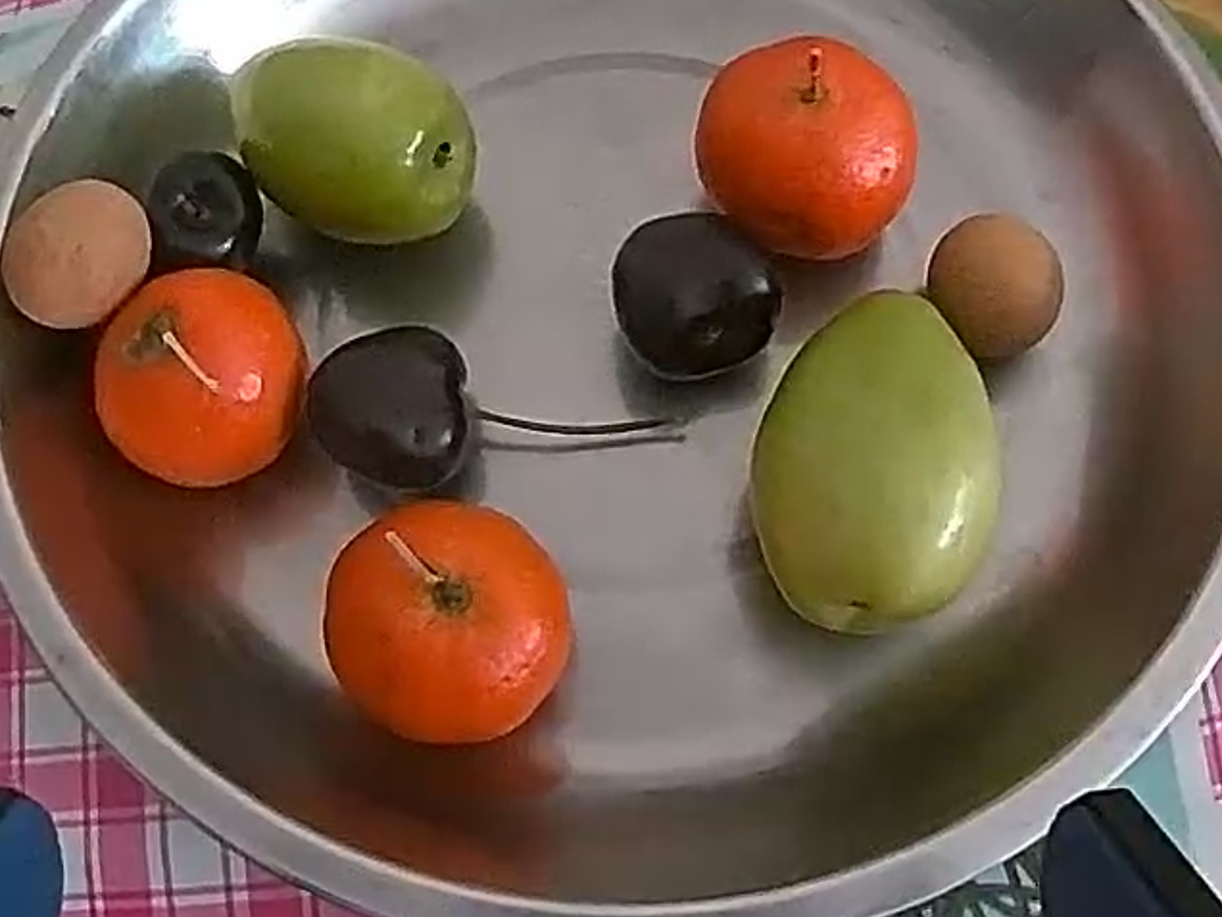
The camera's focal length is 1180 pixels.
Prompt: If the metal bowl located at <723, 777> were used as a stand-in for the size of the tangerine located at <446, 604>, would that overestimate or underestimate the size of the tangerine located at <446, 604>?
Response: overestimate

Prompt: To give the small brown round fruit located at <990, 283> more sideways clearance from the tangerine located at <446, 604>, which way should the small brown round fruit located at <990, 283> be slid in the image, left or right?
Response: right

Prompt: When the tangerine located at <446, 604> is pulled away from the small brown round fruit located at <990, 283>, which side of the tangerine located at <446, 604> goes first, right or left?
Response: left

